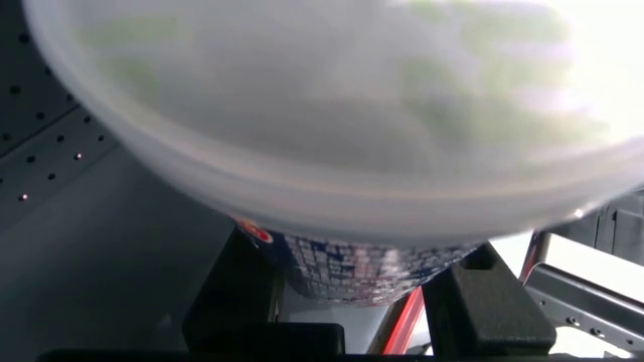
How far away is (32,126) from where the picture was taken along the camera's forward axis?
0.224m

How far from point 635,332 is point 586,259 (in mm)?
73

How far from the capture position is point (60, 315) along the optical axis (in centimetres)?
21.4

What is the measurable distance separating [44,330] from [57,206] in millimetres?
91

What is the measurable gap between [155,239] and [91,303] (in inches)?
2.25

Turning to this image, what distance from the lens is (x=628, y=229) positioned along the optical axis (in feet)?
1.183

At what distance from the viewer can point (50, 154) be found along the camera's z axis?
0.241 meters

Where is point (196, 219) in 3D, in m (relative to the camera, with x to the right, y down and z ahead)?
(-0.101, 0.029, 0.263)

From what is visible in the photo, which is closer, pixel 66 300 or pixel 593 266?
pixel 66 300

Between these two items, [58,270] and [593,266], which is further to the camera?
[593,266]

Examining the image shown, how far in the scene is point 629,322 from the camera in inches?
12.41

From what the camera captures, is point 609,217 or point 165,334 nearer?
point 165,334

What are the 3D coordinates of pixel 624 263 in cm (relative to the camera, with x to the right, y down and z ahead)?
(31.6, 8.4, 33.7)

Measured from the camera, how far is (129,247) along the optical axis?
9.60 inches

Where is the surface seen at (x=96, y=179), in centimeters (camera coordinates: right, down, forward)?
(-18.5, -0.4, 26.6)

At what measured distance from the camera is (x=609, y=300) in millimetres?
321

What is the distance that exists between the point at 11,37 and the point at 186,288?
0.191 m

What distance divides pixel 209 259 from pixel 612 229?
1.398 ft

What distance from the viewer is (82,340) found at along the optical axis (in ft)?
0.686

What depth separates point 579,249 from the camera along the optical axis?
349 mm
